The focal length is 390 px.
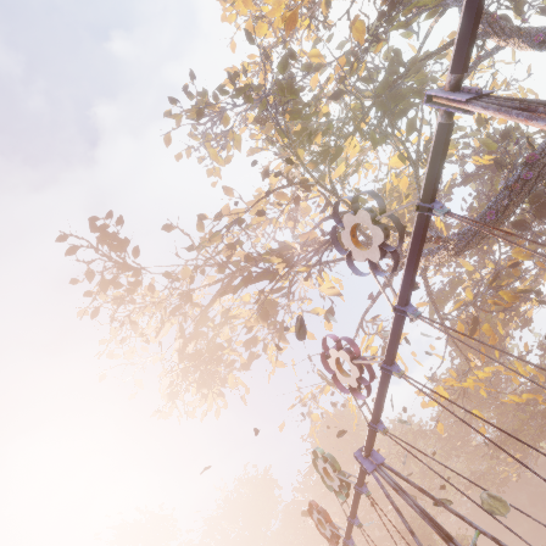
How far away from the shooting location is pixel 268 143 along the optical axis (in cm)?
2162

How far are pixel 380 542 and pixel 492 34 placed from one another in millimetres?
49676

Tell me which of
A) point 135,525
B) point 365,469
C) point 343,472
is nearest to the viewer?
point 365,469

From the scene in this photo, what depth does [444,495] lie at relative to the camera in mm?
50168

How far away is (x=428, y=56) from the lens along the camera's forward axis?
1864cm

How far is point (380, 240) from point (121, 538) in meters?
76.1

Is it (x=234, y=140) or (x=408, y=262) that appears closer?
(x=408, y=262)

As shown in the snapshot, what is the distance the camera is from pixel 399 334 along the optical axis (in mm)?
5291

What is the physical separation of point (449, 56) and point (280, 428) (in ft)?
87.0

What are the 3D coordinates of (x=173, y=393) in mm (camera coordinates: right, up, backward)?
(-6618, -7987, -25194)

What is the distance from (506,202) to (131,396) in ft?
72.8

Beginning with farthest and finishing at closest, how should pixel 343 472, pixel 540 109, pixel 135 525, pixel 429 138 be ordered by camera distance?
pixel 135 525, pixel 429 138, pixel 343 472, pixel 540 109

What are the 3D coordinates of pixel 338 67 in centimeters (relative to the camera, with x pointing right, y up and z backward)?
(277, 885, -1742)

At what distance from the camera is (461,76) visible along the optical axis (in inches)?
140

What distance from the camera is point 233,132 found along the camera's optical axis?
594 inches

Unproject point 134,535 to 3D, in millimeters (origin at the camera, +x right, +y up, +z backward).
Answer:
(-23061, -43729, -62019)

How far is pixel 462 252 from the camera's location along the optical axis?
16665mm

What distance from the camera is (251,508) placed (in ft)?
218

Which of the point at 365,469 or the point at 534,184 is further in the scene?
the point at 534,184

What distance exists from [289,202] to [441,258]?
7892 mm

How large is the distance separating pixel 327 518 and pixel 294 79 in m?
20.4

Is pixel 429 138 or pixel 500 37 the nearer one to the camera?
pixel 500 37

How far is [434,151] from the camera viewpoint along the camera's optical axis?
3.93 meters
